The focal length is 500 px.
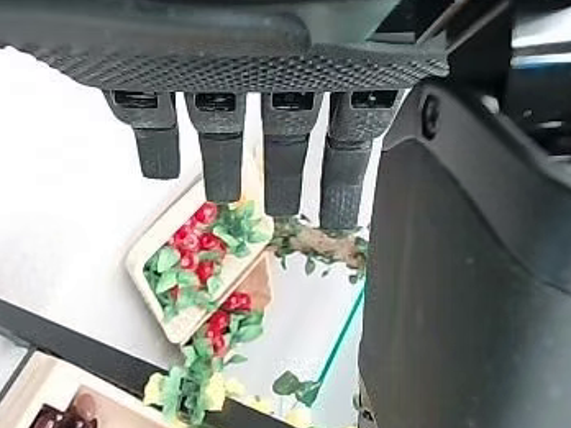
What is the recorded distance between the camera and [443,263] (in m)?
0.065

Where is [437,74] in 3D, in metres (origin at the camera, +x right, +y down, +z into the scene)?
(0.023, -0.021, 0.080)

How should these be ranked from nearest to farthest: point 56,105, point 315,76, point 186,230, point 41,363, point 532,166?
point 532,166
point 315,76
point 41,363
point 56,105
point 186,230

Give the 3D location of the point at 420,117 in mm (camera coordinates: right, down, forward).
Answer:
(20, -14, 75)

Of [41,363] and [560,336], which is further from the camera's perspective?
[41,363]

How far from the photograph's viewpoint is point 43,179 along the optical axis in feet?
2.471

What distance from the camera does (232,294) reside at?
1.210 metres

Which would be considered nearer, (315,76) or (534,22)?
(534,22)

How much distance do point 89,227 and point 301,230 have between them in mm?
622

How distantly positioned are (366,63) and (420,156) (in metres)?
0.021

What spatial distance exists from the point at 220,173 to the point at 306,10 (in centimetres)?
10.4

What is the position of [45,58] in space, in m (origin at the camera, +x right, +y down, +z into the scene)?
(-0.036, -0.023, 0.074)

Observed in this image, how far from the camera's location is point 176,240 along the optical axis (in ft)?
3.309

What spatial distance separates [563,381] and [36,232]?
0.822 metres

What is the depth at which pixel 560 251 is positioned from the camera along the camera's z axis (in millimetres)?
48

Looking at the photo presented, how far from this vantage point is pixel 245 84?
95 millimetres

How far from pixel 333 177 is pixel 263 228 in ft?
3.677

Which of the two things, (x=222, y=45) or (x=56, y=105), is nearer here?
(x=222, y=45)

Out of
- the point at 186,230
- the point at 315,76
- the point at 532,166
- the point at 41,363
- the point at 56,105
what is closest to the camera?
the point at 532,166

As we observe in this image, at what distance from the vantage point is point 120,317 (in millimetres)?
982

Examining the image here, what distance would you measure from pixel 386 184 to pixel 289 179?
7.1 cm

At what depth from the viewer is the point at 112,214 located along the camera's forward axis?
2.957ft

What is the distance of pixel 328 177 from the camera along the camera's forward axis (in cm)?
15.1
